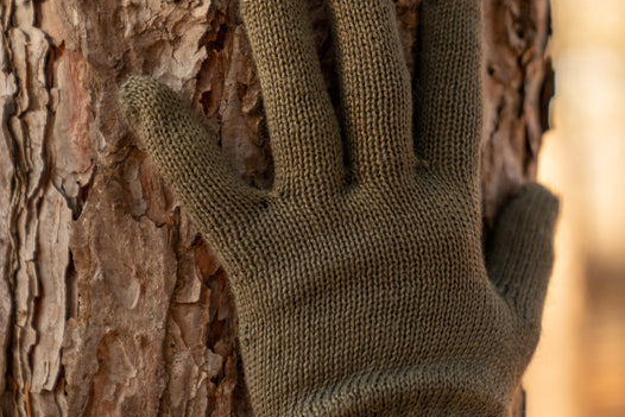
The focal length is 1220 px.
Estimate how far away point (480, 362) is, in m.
0.478
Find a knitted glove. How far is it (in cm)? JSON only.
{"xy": [364, 244], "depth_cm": 45.8}
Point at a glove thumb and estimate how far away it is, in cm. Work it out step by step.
Location: (524, 256)
Endpoints: (529, 183), (529, 352)
Apparent size = 352 - 183 = 169 px
True size: about 7.3 cm
Distance from the camera = focal length * true size / apparent size = 1220 * 7.3 / 169 = 52.7 cm
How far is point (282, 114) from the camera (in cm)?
44.8
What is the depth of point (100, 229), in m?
0.459
